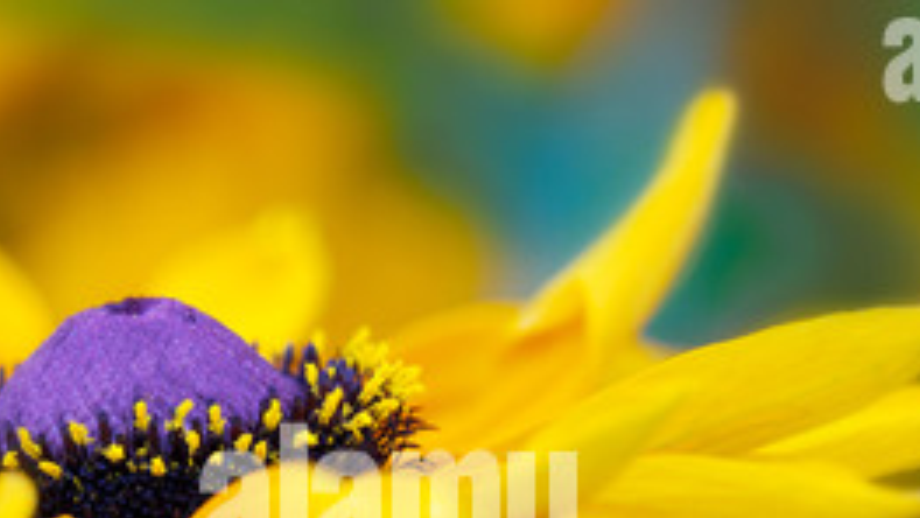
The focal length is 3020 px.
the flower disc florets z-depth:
13.8 cm
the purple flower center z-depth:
13.8 cm
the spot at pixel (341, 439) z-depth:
14.5 cm
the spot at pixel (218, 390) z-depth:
14.0 cm
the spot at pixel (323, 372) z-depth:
15.0 cm
